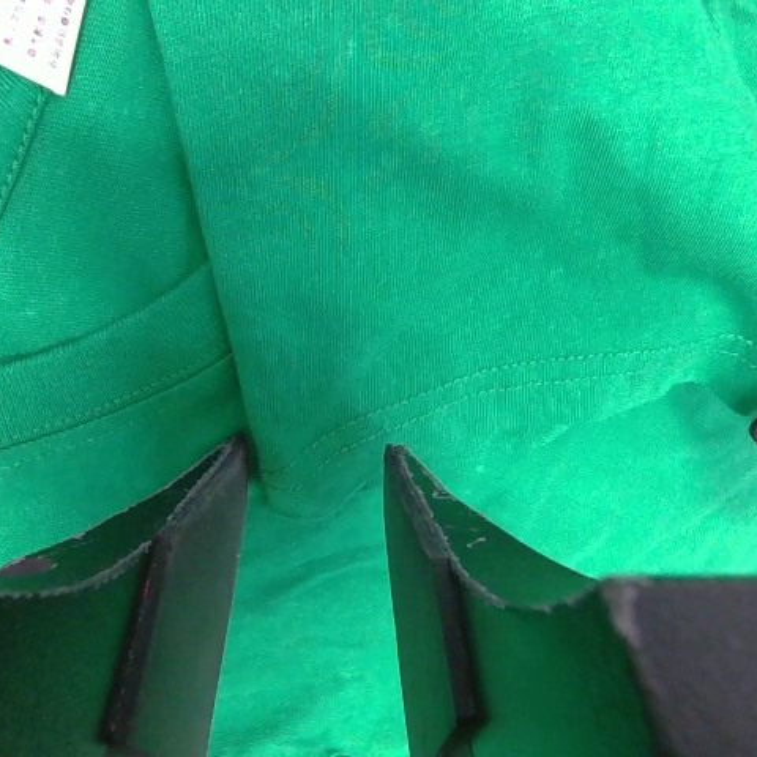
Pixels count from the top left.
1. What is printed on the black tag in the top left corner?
The tag there is white, not black, and its small printed marks are too blurry to read.
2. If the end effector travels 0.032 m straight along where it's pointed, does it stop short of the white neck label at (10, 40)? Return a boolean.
false
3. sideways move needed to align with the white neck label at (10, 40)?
0.046 m left
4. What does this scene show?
Green fabric with stitched hems, probably clothing, fills the view in overlapping layers. Two dark gripper fingers reach in from the bottom edge. Part of a white tag with small printed marks shows in the top left corner.
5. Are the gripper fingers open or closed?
Open, with a gap between them
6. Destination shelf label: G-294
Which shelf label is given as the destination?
G-294
